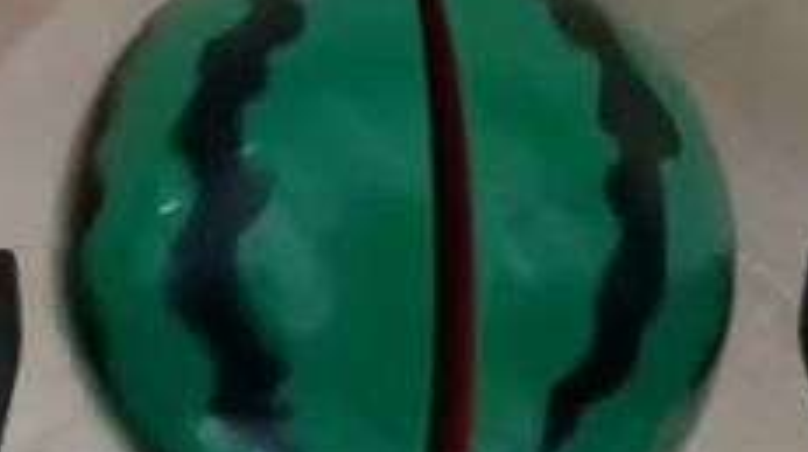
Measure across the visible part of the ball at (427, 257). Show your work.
True size ≈ 5.3 cm
Opposite edges: (76, 165), (726, 336)
Size in pixels = √((726 − 76)² + (336 − 165)²) = 672 px
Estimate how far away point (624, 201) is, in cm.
8.3
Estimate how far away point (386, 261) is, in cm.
8.1
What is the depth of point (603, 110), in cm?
8.6
